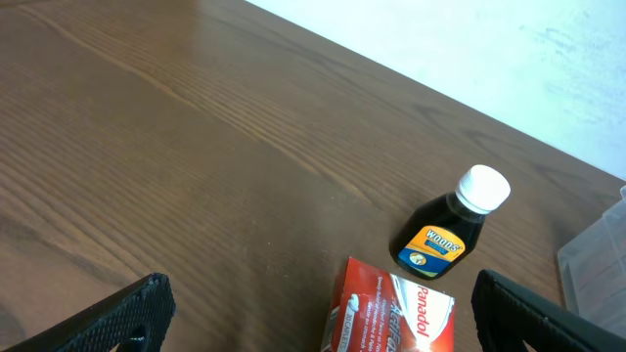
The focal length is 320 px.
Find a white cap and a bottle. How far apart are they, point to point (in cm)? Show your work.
White cap: at (483, 189), depth ≈ 21.3 cm
Bottle: at (433, 242), depth ≈ 25.0 cm
Difference in the image plane ≈ 4.8 cm
Depth difference = 25.0 - 21.3 = 3.7 cm
Straight-line distance = sqrt(difference in the image plane^2 + depth difference^2) = sqrt(4.8^2 + 3.7^2) = 6.1 cm
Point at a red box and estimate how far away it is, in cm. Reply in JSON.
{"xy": [389, 316], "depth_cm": 21.3}
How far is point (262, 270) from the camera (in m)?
0.248
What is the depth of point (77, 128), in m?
0.297
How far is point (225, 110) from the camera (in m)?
0.374
